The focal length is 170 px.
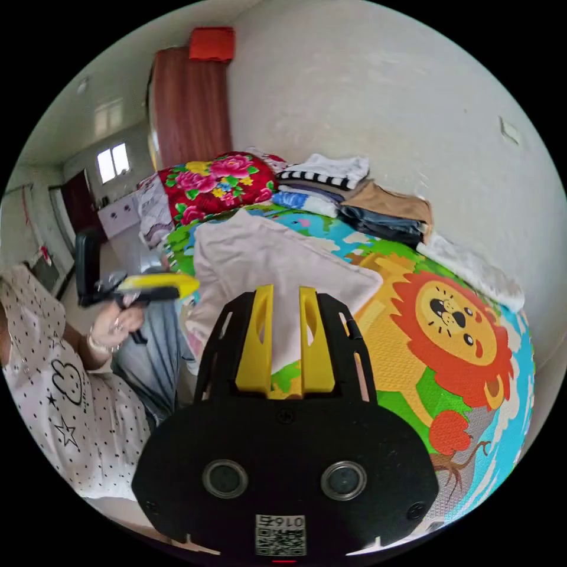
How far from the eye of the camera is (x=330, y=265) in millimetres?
424

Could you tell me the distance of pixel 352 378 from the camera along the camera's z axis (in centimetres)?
6.0

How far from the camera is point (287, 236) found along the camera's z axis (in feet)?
1.771

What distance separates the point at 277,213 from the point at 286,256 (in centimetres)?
50.1

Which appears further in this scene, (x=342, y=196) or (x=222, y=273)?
(x=342, y=196)

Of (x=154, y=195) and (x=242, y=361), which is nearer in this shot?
(x=242, y=361)

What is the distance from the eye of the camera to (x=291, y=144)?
3.323 ft

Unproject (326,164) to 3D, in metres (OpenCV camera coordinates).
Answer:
(0.237, -0.728, 0.800)

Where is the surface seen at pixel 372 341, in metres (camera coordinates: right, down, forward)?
(0.160, 0.096, 0.275)

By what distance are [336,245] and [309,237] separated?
0.111m

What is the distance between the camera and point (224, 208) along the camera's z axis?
872 mm

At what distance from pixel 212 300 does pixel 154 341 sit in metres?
0.333

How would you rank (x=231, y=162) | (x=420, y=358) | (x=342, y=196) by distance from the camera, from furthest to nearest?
(x=231, y=162) → (x=342, y=196) → (x=420, y=358)

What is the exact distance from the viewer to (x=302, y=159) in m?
1.036

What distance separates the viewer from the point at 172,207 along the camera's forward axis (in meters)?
0.691

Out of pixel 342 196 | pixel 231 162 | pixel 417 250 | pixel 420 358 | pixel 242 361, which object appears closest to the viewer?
pixel 242 361

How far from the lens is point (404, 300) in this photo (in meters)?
0.344

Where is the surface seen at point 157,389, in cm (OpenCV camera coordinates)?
(-42.0, 32.8, 38.7)

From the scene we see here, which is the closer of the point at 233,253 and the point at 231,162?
the point at 233,253

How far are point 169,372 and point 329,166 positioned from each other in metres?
1.218

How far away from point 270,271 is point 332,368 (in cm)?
36.3

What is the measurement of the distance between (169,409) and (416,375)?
0.683 meters

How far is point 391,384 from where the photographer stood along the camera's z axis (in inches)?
8.18
